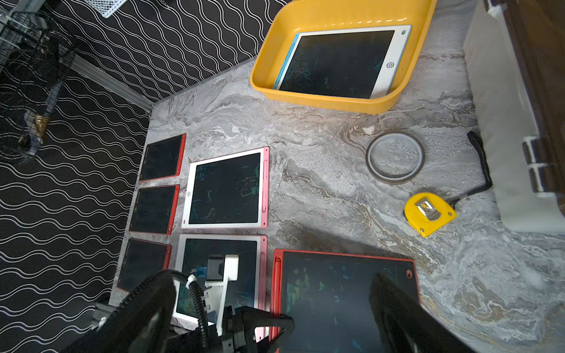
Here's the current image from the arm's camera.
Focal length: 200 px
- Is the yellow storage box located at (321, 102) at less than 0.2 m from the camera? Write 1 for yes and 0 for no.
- 0
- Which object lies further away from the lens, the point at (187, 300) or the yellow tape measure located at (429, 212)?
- The point at (187, 300).
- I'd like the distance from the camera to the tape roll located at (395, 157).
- Approx. 0.372 m.
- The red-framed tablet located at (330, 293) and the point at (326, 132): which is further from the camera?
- The point at (326, 132).
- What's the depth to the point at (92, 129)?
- Approx. 0.717 m.
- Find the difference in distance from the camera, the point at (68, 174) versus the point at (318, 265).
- Approx. 0.334 m.
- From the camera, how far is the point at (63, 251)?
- Approx. 0.612 m.
